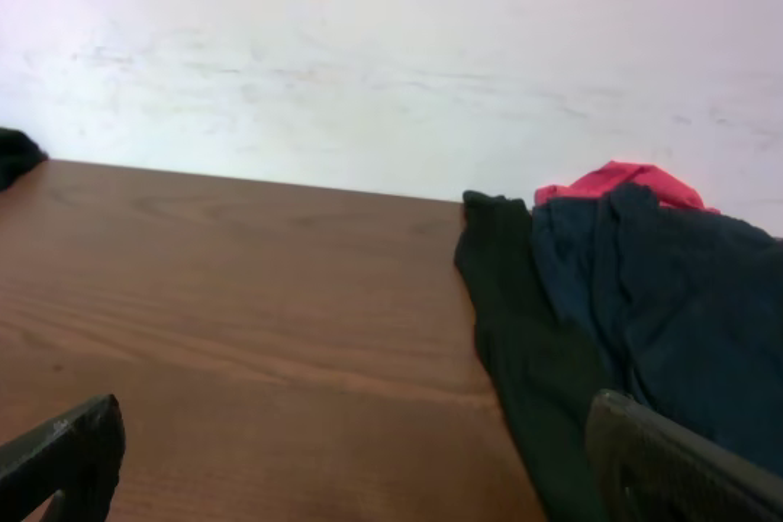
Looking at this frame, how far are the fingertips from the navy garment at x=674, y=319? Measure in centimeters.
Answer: ~30.9cm
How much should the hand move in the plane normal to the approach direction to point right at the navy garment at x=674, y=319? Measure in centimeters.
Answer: 21.6cm to the right, 9.6cm down
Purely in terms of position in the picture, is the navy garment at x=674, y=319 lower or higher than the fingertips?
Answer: higher
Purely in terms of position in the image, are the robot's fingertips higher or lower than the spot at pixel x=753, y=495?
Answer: higher
